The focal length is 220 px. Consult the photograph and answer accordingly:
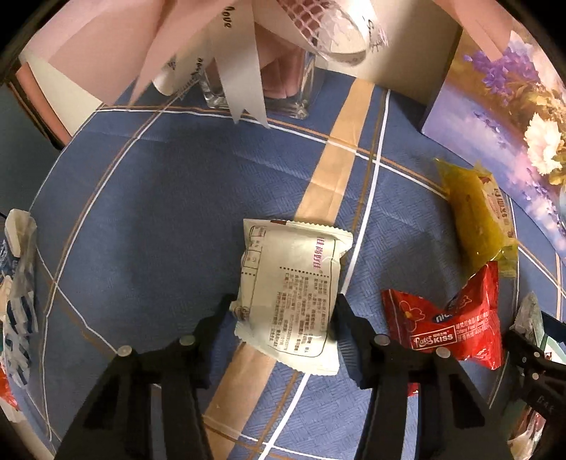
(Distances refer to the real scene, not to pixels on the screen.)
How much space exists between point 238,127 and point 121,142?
0.15m

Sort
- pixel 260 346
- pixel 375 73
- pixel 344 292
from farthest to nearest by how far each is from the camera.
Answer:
1. pixel 375 73
2. pixel 344 292
3. pixel 260 346

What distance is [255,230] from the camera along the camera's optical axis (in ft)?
0.39

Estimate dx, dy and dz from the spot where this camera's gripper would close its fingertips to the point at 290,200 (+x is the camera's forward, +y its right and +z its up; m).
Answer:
(0.017, 0.006, 0.064)

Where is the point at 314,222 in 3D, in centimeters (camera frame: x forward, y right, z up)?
(14.2, 2.1, 1.4)

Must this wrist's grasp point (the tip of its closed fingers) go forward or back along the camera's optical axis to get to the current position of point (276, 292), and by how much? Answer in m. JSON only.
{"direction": "back", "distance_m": 0.025}

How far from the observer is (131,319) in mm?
119

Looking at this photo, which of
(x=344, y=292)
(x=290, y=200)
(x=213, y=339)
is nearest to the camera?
(x=213, y=339)

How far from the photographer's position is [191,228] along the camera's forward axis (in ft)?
0.46

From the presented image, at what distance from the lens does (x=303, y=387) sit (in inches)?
4.23

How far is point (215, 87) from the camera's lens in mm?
167

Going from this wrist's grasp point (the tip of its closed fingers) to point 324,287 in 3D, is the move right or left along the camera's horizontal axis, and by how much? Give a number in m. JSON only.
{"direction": "right", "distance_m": 0.022}

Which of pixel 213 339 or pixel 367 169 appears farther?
pixel 367 169

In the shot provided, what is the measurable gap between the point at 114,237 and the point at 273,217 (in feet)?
0.43

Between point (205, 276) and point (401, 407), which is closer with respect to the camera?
point (401, 407)

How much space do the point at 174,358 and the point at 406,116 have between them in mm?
291

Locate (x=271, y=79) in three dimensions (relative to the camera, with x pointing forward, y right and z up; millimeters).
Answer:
(148, -9, 141)

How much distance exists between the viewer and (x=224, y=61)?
0.311ft

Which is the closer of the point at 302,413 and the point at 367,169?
the point at 302,413

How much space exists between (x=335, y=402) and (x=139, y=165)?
0.25 metres

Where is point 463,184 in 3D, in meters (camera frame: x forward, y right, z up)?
(0.121, 0.141, 0.046)

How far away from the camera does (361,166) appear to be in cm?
15.9

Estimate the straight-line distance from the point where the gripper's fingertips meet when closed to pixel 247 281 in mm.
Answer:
33

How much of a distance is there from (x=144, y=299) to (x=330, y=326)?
12.1 centimetres

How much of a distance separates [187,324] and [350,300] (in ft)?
0.34

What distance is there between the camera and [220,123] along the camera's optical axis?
0.18 m

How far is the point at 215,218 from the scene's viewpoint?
144mm
